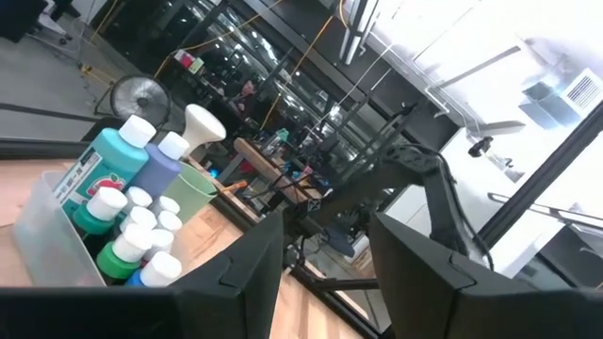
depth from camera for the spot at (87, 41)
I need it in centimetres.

422.5 centimetres

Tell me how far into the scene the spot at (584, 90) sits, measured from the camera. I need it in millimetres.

2209 millimetres

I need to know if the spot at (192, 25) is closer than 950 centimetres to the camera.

yep

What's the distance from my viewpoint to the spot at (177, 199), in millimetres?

441 millimetres

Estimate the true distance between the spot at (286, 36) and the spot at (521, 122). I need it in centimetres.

319.5 centimetres

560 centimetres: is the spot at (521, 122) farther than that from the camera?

nope

